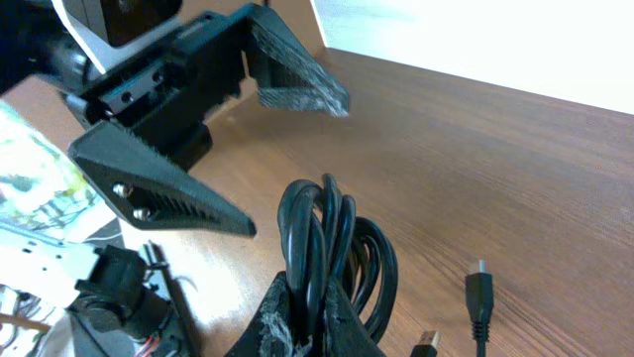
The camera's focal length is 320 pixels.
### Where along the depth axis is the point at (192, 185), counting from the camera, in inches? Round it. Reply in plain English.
I'd say 5 inches.

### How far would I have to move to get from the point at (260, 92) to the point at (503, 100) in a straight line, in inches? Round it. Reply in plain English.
I'd say 23 inches.

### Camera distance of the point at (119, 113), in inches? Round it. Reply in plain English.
It's roughly 6 inches from the lens.

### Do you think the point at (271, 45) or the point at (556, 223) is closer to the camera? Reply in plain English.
Going with the point at (271, 45).

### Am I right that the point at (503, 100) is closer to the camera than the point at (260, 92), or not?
No.

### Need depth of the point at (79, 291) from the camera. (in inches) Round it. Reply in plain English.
The depth is 14 inches.

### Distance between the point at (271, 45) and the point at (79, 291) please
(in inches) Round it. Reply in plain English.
~15 inches

